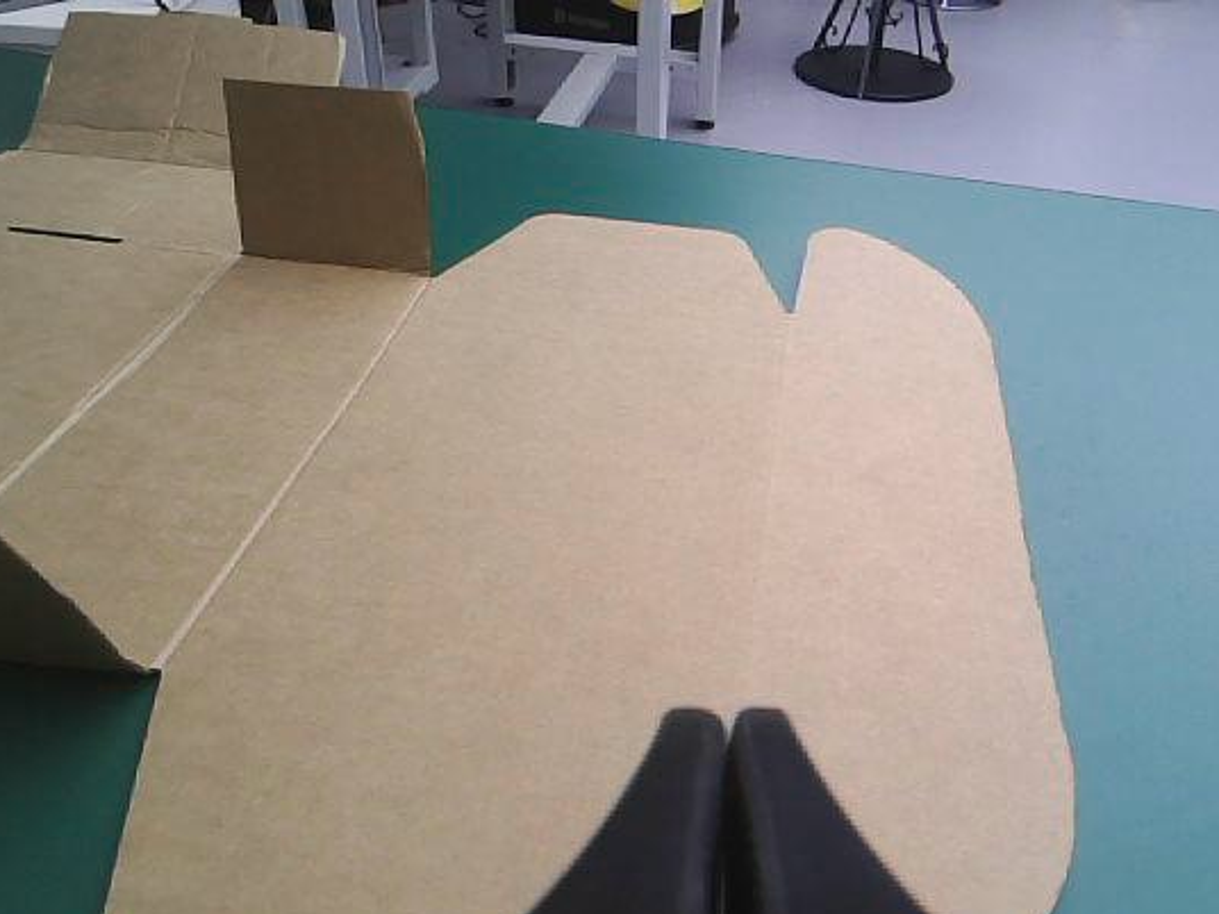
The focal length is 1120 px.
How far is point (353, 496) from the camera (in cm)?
41.2
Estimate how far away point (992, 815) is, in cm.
32.8
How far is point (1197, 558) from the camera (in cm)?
43.1
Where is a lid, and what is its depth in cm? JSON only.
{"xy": [583, 524], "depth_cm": 41.3}
